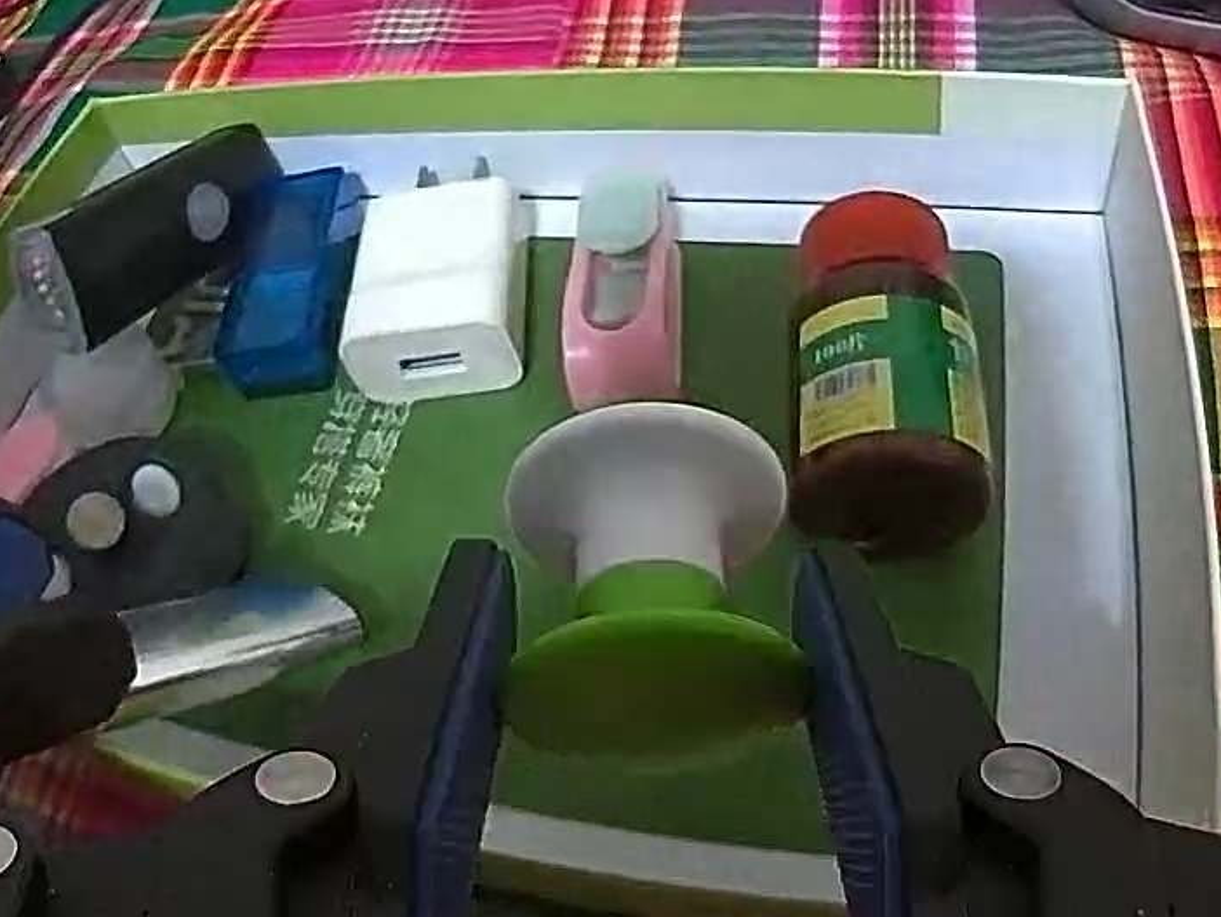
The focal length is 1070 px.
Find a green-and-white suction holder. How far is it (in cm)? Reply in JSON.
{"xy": [646, 498], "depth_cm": 11.7}
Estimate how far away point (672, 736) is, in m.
0.11
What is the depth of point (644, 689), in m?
0.10
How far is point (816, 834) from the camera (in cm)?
13.9
